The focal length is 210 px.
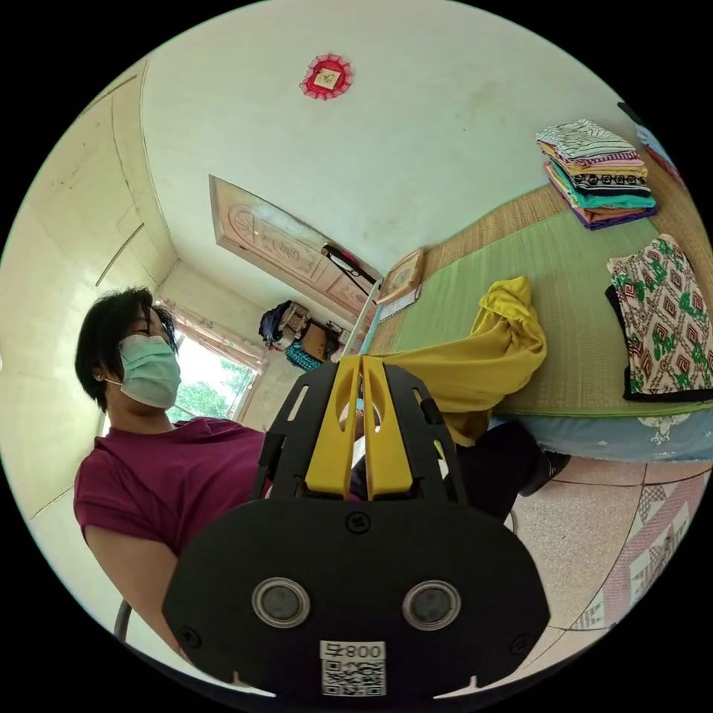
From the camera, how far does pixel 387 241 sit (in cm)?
119.0

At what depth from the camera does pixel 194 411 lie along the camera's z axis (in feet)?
8.547

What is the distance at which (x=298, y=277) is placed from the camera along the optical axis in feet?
6.929

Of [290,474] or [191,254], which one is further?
[191,254]

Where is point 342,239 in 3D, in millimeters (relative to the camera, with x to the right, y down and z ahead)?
(-89, -858, 1320)

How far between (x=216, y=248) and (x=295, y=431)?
2.791m

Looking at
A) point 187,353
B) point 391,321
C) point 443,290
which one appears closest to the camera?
point 443,290

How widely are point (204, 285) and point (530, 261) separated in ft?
12.276

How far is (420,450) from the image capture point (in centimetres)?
6.8

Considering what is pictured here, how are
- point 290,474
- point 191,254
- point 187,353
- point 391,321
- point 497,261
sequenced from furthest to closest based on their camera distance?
1. point 187,353
2. point 191,254
3. point 391,321
4. point 497,261
5. point 290,474

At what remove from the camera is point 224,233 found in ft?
5.687

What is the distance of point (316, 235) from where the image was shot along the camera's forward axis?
1.381m

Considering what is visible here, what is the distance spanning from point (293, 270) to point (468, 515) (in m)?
2.292

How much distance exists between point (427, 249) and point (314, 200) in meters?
0.769

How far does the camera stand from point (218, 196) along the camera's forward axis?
1199 millimetres

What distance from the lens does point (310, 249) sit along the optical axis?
155.6cm

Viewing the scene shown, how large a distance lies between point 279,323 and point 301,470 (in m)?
2.401

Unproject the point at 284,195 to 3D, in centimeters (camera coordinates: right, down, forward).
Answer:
(-47.6, -110.4, 108.1)

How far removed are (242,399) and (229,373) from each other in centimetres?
43.4

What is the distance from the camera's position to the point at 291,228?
1384mm

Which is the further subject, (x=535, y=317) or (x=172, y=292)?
(x=172, y=292)

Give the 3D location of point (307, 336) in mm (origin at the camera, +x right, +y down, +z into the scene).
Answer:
(-591, -319, 2537)

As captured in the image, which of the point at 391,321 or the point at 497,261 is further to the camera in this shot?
the point at 391,321
